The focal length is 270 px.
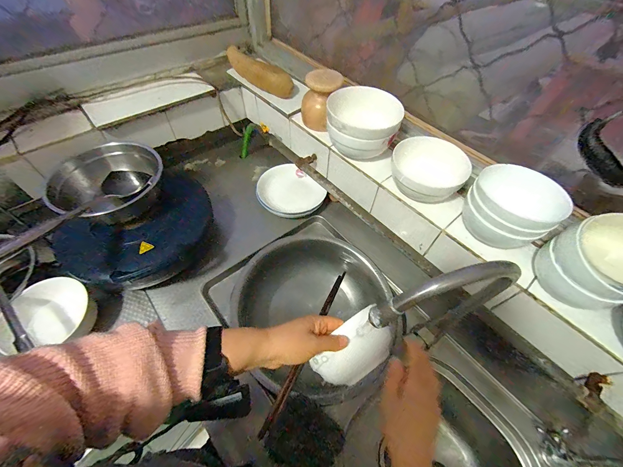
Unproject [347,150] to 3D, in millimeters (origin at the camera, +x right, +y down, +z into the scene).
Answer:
(80, -183, 586)

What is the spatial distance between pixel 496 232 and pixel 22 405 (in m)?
0.576

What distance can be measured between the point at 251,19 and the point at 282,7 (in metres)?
0.101

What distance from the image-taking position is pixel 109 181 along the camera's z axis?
0.617m

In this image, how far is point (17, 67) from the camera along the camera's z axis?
1.837ft

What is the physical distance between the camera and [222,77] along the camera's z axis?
0.802 meters

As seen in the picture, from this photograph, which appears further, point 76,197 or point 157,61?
point 157,61

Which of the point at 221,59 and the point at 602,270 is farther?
the point at 221,59

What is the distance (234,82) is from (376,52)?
0.422m

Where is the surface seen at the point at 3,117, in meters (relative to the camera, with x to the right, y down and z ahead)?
(-0.678, -0.257, 0.588)

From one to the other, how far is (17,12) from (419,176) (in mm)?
914

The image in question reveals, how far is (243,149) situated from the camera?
87.3 centimetres

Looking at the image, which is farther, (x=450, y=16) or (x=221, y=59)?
(x=221, y=59)

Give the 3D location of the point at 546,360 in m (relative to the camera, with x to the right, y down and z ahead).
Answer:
(0.362, 0.197, 0.411)

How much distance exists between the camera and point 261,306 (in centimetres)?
67.4

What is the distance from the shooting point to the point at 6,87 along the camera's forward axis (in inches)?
22.22

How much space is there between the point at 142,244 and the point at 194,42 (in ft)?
1.927

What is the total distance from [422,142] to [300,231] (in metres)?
0.362

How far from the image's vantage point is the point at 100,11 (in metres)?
0.674

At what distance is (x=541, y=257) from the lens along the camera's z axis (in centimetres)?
42.7

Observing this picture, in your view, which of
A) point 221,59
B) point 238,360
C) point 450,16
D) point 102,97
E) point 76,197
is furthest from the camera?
point 221,59

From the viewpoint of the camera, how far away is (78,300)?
58.1 cm

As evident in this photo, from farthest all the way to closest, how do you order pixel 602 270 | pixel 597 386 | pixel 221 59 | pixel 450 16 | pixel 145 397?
1. pixel 221 59
2. pixel 450 16
3. pixel 597 386
4. pixel 602 270
5. pixel 145 397
